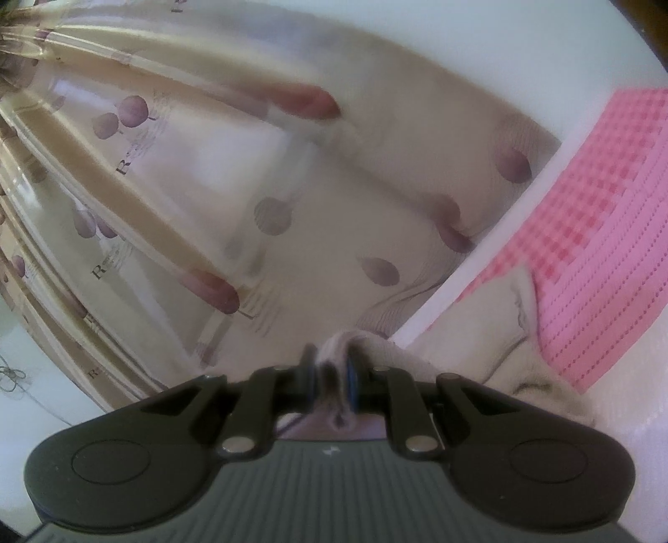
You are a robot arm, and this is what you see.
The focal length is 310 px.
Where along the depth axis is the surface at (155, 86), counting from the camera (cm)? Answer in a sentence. It's about 51.7 cm away.
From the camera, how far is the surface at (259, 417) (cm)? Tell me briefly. 6.5 cm.
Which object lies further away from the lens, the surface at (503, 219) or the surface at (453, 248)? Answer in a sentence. The surface at (453, 248), it's more distant.
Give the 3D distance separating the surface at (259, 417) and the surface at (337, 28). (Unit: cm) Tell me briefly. Straight line: 55.8 cm.
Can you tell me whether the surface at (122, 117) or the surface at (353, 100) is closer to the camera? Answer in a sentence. The surface at (353, 100) is the nearer one.
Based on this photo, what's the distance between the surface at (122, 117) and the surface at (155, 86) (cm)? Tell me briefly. Approximately 15.3 cm.
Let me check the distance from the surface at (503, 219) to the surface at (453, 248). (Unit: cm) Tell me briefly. Straight line: 10.7 cm.
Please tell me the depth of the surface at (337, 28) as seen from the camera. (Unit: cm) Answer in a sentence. It's 39.8 cm away.
